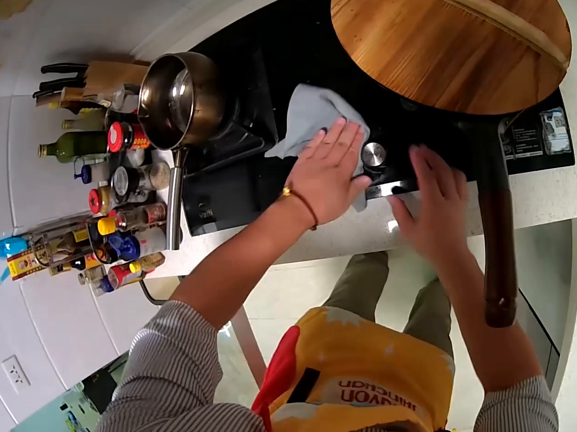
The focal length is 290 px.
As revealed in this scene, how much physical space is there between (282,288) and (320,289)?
0.227 meters

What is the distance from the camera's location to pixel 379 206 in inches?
17.84

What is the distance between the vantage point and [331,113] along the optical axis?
423 millimetres

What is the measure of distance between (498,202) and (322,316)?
1.843 ft

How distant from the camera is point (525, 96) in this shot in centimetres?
19.2

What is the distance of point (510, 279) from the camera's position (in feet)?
0.612

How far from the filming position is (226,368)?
2.232 m

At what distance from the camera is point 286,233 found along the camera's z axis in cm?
38.1

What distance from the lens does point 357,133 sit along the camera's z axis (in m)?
0.419

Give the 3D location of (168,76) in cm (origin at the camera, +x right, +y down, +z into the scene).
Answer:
(-25.3, -27.9, 49.0)

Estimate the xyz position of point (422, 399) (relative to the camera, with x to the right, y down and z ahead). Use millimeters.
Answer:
(264, 388, 455)

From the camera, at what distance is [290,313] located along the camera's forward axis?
1.770 metres

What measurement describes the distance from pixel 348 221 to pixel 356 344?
0.970 feet

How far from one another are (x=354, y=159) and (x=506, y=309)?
295 millimetres

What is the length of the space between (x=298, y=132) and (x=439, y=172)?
22.9 cm

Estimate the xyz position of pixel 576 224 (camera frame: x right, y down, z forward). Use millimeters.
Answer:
(498, 6, 305)

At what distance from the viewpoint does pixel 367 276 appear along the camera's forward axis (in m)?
0.918

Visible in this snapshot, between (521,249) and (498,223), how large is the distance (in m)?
1.364
